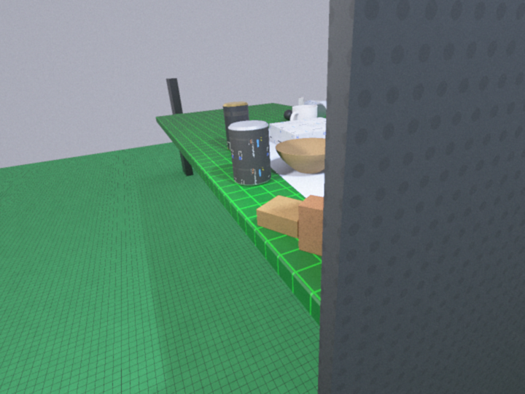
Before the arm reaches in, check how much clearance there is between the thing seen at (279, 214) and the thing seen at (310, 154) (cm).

12.8

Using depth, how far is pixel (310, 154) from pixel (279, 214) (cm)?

30.3

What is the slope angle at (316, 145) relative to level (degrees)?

56

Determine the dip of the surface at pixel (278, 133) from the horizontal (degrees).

90

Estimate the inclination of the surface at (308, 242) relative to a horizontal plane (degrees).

90

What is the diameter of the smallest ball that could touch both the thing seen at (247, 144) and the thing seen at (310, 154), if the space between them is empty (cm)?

1.9

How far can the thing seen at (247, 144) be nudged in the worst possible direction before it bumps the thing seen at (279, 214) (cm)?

10.9

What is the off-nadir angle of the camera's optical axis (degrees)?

66

